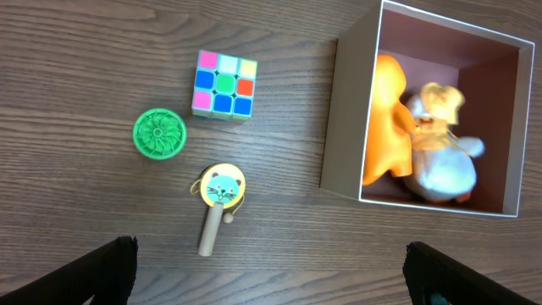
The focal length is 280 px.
Input: Distance to the spot at pixel [414, 135] exceeds distance to the spot at pixel [250, 97] by how much (inches)?
Output: about 1.8 inches
Input: Distance to the spot at pixel [77, 131] exceeds distance to the spot at pixel [86, 266] by how much (inches)?
Output: about 8.2 inches
Input: What depth would a depth sensor at the camera report for the spot at pixel [505, 160] (inches)?
Output: about 12.2 inches
